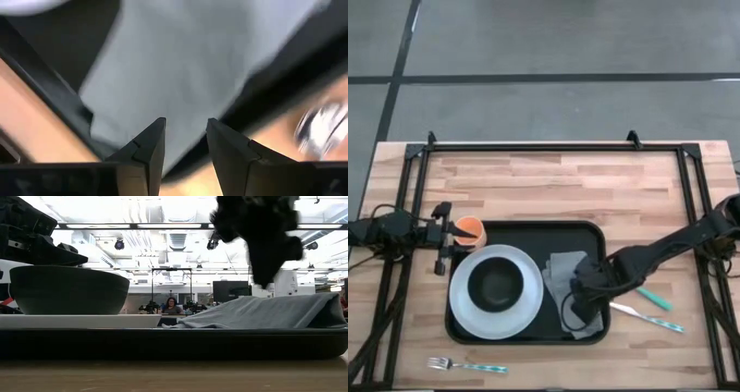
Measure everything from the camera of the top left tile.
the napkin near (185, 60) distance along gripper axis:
6.2 centimeters
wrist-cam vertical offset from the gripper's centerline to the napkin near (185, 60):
3.1 centimeters up
